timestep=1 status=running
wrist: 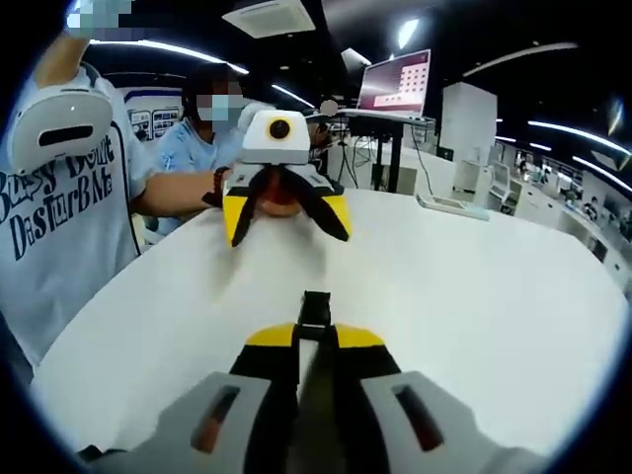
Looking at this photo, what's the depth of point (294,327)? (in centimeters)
About 10 centimetres from the camera.
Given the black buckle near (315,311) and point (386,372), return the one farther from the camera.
The black buckle near (315,311), I'd say.
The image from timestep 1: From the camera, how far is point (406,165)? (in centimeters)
It's about 160 centimetres away.
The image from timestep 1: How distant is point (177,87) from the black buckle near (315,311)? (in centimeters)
Around 537 centimetres, point to point.
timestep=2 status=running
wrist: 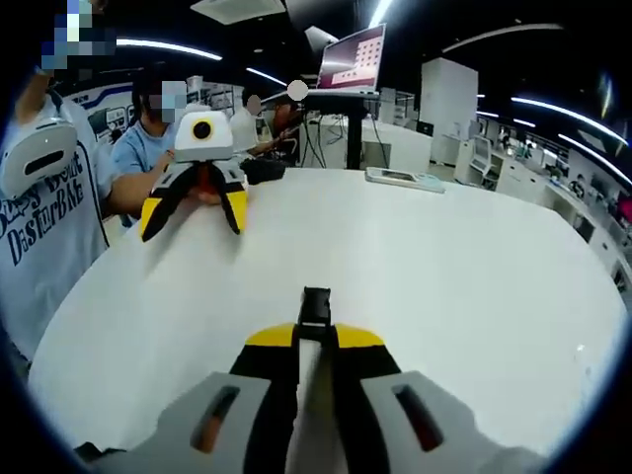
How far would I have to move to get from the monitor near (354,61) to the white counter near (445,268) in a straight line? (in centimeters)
Roughly 63 centimetres in a straight line.
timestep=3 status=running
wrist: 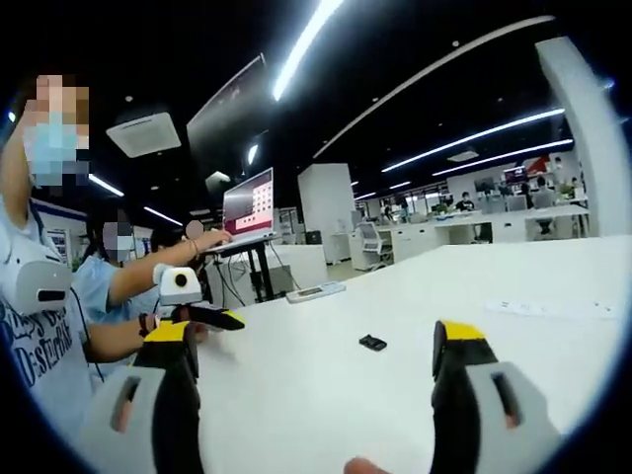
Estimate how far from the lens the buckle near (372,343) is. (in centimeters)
26 centimetres from the camera.
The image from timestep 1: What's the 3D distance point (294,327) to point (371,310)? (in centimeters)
7 centimetres or so.
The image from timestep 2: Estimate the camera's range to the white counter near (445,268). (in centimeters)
Close to 17 centimetres.
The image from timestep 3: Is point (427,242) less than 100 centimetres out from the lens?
no
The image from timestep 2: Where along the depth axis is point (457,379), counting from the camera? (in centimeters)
I'd say 9 centimetres.
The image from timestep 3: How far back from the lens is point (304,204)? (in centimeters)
Approximately 521 centimetres.
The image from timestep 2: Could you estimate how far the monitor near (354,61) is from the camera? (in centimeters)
Around 46 centimetres.
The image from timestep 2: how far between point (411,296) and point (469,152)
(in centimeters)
roughly 349 centimetres
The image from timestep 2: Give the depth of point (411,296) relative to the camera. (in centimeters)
15 centimetres from the camera.
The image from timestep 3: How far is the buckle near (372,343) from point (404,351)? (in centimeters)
About 5 centimetres apart.
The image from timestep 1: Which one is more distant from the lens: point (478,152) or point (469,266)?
Point (478,152) is the farther one.
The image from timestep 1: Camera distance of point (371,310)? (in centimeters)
15 centimetres.
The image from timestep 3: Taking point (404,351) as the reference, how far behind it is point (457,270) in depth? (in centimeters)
Depth difference is 25 centimetres.
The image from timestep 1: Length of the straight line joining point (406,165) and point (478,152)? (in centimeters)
Just about 294 centimetres.
